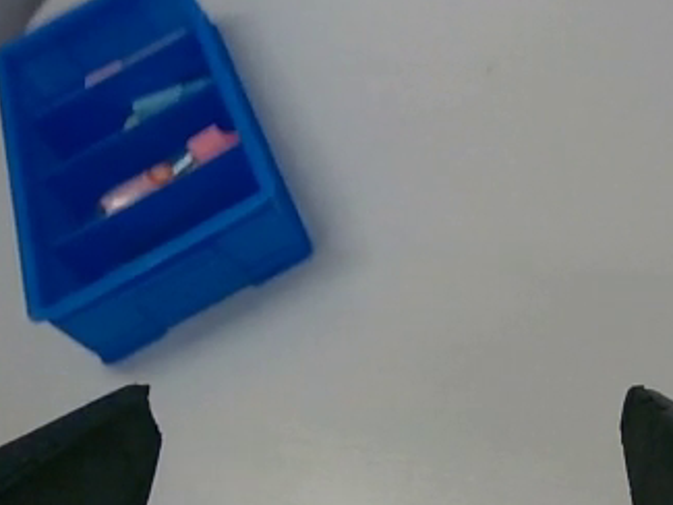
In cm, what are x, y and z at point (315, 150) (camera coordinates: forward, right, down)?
(70.0, -1.6, -8.6)

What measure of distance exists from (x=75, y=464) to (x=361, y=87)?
0.630 m

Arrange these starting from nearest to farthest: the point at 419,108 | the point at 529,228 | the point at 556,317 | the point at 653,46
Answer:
the point at 556,317
the point at 529,228
the point at 653,46
the point at 419,108

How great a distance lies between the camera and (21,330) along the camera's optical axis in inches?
28.00

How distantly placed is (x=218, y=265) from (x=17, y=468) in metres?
0.510

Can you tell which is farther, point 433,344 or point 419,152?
point 419,152

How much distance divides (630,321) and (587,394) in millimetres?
57

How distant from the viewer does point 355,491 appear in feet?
1.692

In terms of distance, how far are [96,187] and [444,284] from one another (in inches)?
13.08

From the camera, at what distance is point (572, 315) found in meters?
0.525

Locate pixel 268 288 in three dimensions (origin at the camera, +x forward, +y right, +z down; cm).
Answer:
(63.5, -5.1, 2.8)

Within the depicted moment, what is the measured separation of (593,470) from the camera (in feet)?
1.524

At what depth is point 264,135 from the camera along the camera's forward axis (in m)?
0.715

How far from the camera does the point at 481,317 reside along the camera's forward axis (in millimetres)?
550

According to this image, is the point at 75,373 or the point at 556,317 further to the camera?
the point at 75,373

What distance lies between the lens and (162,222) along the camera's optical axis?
674mm

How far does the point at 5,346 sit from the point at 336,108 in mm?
345

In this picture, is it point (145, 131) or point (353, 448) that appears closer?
point (353, 448)

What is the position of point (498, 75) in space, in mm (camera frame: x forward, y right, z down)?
(669, 134, -145)

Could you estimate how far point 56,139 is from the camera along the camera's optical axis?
0.783 m

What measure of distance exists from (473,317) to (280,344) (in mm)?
145

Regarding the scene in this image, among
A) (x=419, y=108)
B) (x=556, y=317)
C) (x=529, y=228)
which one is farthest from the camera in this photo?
(x=419, y=108)

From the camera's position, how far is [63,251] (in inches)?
26.08
